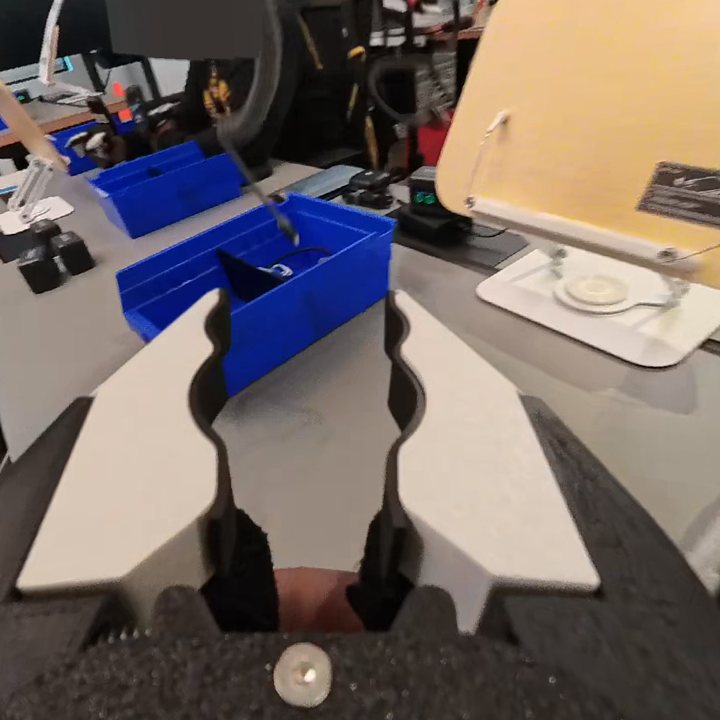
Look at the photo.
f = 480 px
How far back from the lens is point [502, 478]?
3.1 in.
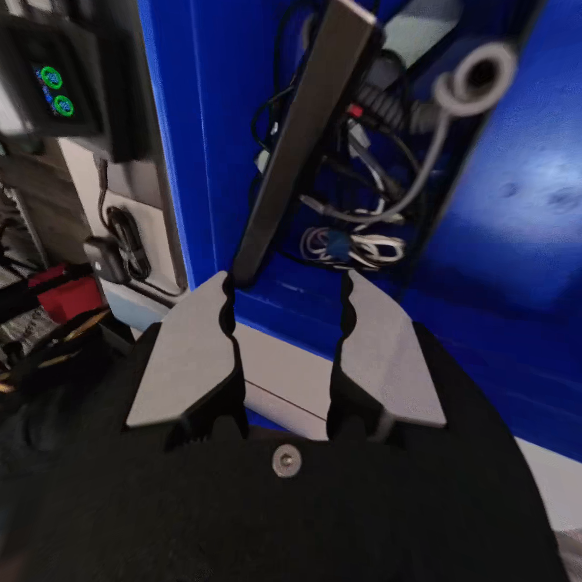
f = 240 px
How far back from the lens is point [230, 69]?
5.6 in.
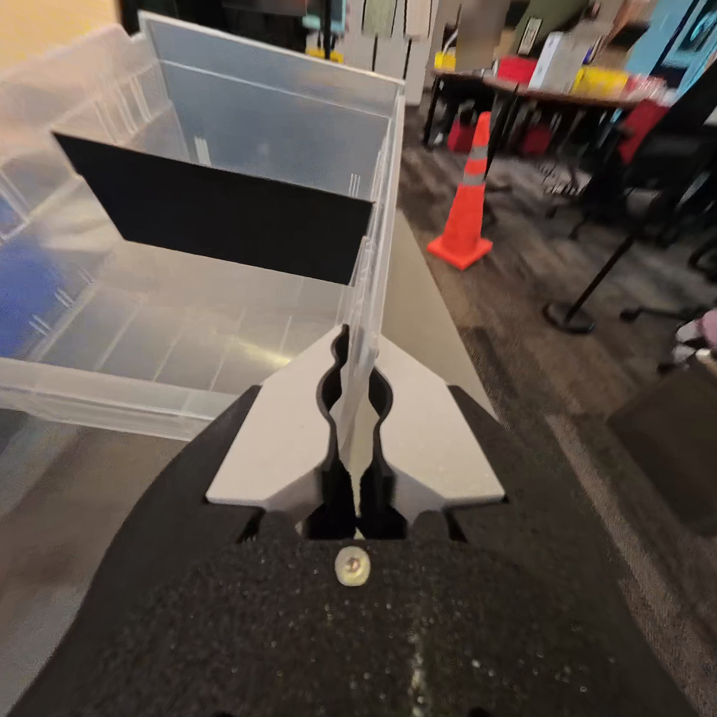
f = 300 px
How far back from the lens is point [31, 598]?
7.1 in.
